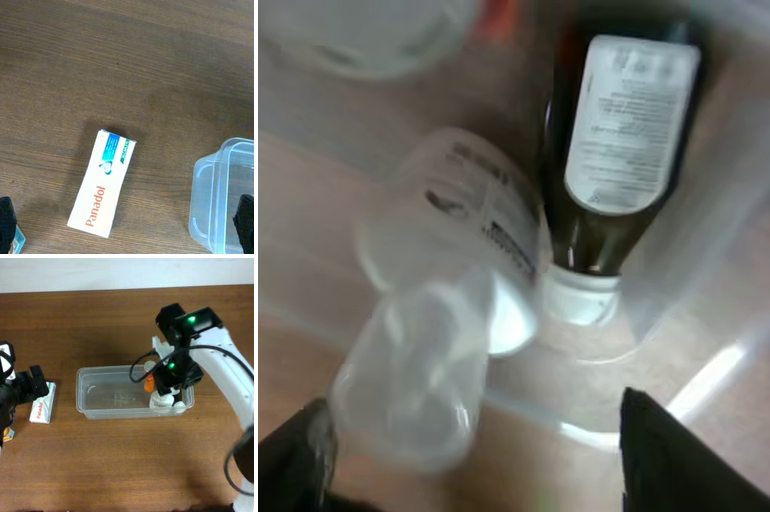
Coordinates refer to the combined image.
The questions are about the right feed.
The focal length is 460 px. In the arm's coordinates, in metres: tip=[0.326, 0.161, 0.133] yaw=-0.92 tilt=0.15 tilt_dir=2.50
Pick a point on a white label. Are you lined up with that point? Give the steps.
White label: at (619, 143)
Where the gripper would land: (479, 313)
Gap right in the picture ≈ 0.041 m
Gap up in the picture ≈ 0.036 m
Picture right, in the arm's axes = (cos(yaw), sin(yaw)) = (cos(-0.92), sin(-0.92)) = (0.606, -0.796)
Picture up, in the arm's axes = (-sin(yaw), cos(yaw)) = (0.796, 0.606)
Move = gap right × picture right + gap up × picture up = 0.041 × (0.606, -0.796) + 0.036 × (0.796, 0.606) = (0.054, -0.011) m
New position = tip + move = (0.326, 0.161) + (0.054, -0.011) = (0.380, 0.150) m
Distance to move = √(0.054² + (-0.011)²) = 0.055 m
Lined up (within 0.02 m)? 0.055 ≥ 0.02, so no
